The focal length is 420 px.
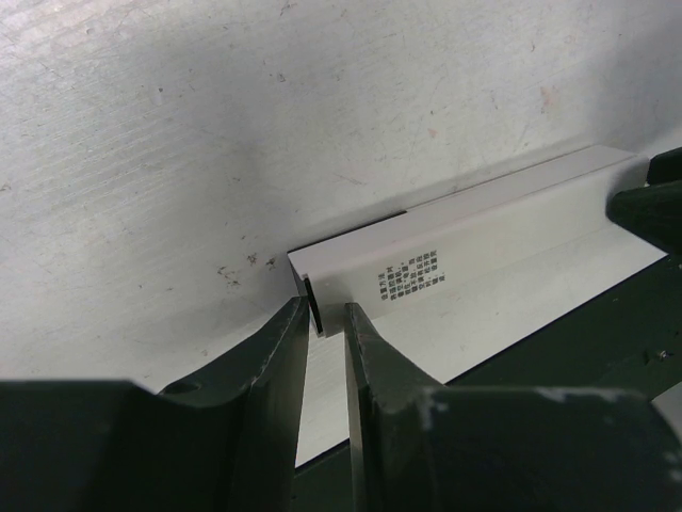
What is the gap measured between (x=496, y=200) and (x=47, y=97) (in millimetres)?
150

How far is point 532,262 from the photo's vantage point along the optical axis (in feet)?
0.686

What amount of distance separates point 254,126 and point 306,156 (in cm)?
2.1

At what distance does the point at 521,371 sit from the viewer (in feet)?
0.806

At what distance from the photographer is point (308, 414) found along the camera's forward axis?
20.2 centimetres

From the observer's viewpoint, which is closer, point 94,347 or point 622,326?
point 94,347

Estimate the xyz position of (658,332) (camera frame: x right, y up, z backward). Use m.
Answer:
(0.216, -0.048, -0.280)

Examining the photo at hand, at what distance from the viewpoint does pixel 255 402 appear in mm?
67

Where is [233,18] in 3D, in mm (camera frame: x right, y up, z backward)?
(-31, 71, -122)

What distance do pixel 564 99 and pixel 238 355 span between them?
0.548ft

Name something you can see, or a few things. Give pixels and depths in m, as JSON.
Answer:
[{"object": "white remote", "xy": [501, 229], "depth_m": 0.156}]

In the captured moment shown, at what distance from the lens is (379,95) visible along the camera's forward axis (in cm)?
14.7

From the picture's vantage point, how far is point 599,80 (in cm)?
17.5

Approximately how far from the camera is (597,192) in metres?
0.165

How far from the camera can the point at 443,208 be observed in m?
0.162

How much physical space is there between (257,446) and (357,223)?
10.9 cm

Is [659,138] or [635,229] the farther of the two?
[659,138]

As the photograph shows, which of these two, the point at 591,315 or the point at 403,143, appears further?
the point at 591,315
